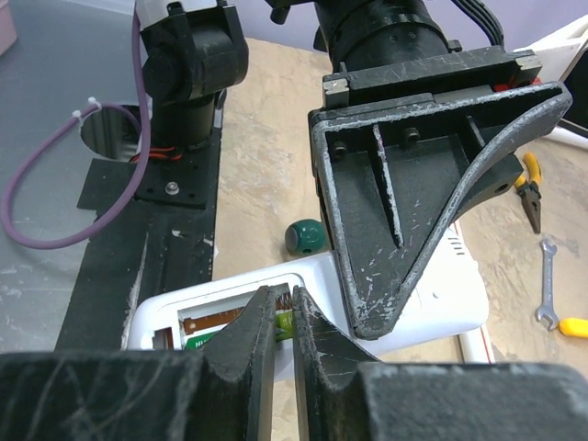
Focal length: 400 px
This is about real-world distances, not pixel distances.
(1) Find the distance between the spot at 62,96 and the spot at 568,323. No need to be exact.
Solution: Best guess: 60 centimeters.
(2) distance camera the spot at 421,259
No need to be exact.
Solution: 14 centimeters from the camera.
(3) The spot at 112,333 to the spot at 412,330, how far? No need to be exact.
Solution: approx 24 centimeters
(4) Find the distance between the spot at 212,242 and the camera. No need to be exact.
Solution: Around 38 centimeters.
